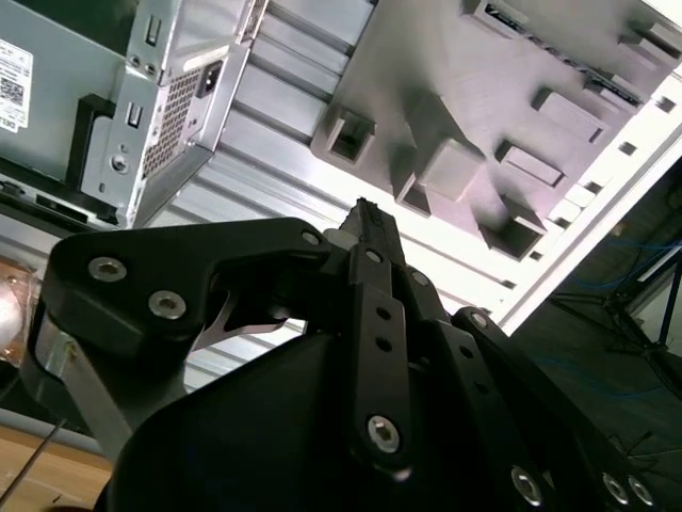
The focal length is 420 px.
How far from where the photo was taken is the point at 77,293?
0.07 metres

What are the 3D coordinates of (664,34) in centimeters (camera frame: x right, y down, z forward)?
(21.9, -14.7, 28.2)

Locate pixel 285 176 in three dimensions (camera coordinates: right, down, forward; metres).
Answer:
(-0.049, -0.068, 0.379)

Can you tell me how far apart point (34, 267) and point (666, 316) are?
1378 millimetres

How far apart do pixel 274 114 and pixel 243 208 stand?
0.09 metres

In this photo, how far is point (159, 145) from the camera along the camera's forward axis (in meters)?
0.26

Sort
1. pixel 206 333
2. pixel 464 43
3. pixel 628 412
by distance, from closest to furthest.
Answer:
pixel 206 333 → pixel 464 43 → pixel 628 412

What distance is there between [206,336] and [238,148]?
0.30 metres

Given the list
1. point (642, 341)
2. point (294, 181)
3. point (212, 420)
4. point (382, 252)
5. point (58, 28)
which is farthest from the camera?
point (642, 341)

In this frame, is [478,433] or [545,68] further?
[545,68]

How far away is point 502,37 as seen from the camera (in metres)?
0.31

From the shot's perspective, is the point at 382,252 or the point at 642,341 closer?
the point at 382,252

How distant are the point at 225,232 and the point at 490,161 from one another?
0.30 m

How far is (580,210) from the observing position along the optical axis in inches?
15.01

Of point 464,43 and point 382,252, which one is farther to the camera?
point 464,43

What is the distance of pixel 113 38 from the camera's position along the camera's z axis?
19.6cm

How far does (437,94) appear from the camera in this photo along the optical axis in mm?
330

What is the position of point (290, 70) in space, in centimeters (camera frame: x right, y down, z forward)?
(-3.9, -14.4, 33.3)

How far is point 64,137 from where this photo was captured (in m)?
0.21

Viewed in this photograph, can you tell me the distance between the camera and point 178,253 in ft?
0.29

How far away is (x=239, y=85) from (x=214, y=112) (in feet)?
0.10

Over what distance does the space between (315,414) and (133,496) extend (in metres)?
0.03

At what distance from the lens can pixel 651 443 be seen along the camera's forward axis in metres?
1.82
